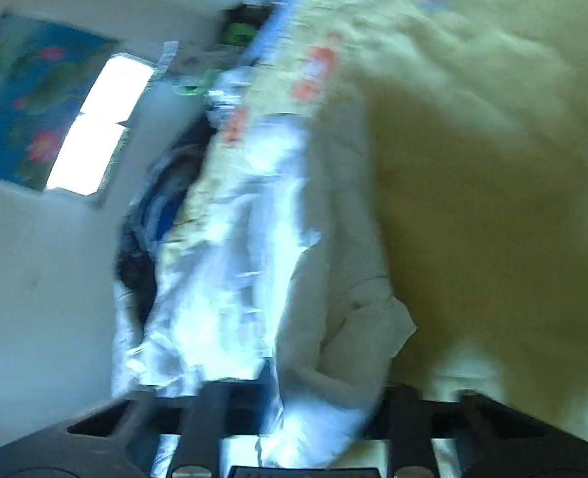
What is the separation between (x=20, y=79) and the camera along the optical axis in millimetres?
1854

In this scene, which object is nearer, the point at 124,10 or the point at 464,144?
the point at 464,144

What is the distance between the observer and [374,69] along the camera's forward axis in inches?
10.86

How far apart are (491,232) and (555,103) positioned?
0.207ft

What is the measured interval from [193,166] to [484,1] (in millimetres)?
807

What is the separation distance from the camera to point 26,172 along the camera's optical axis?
184.9cm

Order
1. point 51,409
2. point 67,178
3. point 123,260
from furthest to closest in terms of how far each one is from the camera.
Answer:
1. point 67,178
2. point 51,409
3. point 123,260

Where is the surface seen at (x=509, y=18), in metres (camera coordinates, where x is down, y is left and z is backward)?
(-0.124, -0.115, -0.155)

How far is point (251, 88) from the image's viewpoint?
736 millimetres

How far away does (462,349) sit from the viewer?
0.126 metres

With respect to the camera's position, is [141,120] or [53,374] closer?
[53,374]

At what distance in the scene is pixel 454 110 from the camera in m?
0.178

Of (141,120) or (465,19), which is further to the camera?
(141,120)

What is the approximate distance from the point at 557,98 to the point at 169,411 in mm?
175

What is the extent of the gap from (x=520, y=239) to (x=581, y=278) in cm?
3.1

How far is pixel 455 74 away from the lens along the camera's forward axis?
184 mm

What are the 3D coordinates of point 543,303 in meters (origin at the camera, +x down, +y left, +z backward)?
(0.019, -0.082, -0.103)

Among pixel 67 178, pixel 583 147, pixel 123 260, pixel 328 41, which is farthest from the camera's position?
pixel 67 178

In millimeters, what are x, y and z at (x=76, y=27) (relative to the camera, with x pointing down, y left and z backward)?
(-1569, 1552, -2061)

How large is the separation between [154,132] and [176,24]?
37.39 inches

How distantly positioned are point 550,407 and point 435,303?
6.8 centimetres

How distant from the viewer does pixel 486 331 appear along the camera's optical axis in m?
0.120

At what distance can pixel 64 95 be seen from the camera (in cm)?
200.1
